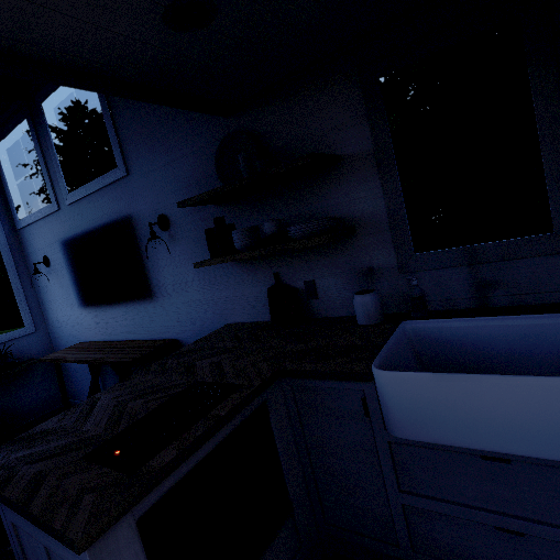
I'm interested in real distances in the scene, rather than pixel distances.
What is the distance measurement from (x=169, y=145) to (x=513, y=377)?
2685 mm

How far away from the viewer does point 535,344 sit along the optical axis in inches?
61.2

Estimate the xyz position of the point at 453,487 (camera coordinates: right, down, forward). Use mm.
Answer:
(685, 819, 1438)

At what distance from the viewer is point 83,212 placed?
3.66m

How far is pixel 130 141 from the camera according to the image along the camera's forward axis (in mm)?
3001

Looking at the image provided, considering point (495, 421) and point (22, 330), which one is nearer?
point (495, 421)

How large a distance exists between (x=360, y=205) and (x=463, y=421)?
1.25 metres

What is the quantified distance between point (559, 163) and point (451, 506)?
1.52m

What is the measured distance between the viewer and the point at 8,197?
4445 millimetres

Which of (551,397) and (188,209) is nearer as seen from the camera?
(551,397)

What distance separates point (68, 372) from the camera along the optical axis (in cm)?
475

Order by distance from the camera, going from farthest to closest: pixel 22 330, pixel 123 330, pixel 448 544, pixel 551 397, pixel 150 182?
pixel 22 330, pixel 123 330, pixel 150 182, pixel 448 544, pixel 551 397

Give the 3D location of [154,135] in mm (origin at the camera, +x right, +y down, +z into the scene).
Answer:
(-1035, -1190, 2832)

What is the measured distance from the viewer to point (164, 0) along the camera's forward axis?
1.20 metres

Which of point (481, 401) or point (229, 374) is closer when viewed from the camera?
point (481, 401)

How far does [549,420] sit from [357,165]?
1.48 meters

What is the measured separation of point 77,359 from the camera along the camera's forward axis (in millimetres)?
3444

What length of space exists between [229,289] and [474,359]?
1.76 meters

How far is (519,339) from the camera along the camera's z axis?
1.58 meters

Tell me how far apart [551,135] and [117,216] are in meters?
3.31

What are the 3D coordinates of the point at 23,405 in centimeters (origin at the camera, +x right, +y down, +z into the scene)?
(-325, 158, 448)

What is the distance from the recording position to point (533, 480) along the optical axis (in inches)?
50.2

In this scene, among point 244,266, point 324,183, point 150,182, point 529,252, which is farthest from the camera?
point 150,182
